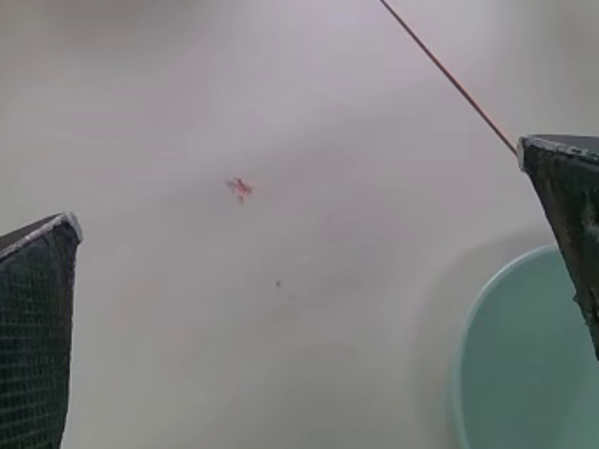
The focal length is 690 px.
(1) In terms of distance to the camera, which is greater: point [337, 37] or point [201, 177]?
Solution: Point [337, 37]
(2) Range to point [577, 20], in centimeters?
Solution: 41.4 cm
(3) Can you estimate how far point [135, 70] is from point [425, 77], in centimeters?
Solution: 15.2 cm
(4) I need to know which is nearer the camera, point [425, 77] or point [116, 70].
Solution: Point [116, 70]
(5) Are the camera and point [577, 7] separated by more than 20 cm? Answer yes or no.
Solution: Yes
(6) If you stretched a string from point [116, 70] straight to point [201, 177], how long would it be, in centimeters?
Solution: 7.0 cm
